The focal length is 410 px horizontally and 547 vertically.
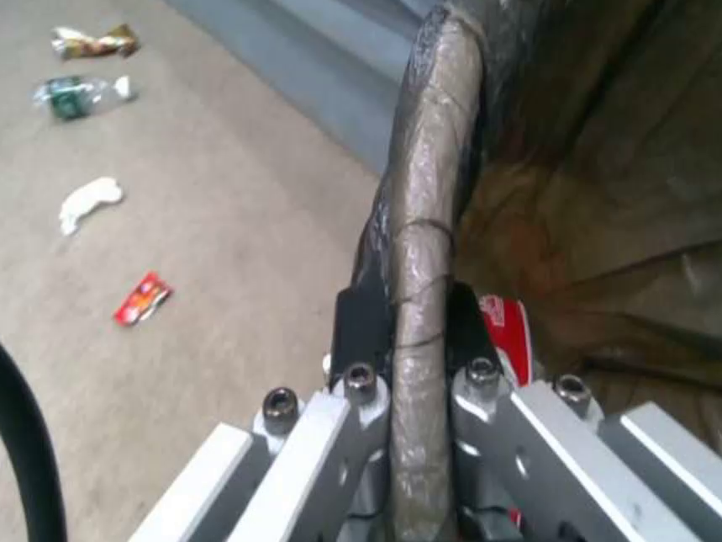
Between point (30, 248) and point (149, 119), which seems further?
point (149, 119)

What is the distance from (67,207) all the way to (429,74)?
30.26 inches

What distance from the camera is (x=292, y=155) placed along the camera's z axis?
2.534 feet

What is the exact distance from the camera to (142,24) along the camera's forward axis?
1029 millimetres

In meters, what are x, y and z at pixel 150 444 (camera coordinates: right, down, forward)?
(-0.255, 0.158, 0.498)

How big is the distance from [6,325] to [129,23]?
2.296 feet

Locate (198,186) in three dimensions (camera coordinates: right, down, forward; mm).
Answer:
(-288, -113, 730)

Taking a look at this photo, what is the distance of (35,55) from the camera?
3.128 feet

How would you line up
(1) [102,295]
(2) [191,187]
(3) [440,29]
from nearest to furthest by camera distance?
1. (3) [440,29]
2. (1) [102,295]
3. (2) [191,187]

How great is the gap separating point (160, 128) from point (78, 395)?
441mm

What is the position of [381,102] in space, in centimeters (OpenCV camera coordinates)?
(3.2, -19.7, 63.8)

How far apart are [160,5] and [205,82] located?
34.2 centimetres

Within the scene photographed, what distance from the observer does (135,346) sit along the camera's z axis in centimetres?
56.8

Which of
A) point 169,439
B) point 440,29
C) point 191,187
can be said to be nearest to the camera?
point 440,29

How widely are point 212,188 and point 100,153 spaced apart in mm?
247

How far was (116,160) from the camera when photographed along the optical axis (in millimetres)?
770

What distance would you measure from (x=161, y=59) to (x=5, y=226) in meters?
0.43

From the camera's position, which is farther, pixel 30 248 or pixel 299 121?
pixel 299 121

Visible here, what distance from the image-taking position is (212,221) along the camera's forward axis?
0.69 meters

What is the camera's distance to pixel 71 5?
1078 mm

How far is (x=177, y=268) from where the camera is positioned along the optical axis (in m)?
0.64

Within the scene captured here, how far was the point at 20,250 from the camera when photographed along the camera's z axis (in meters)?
0.66
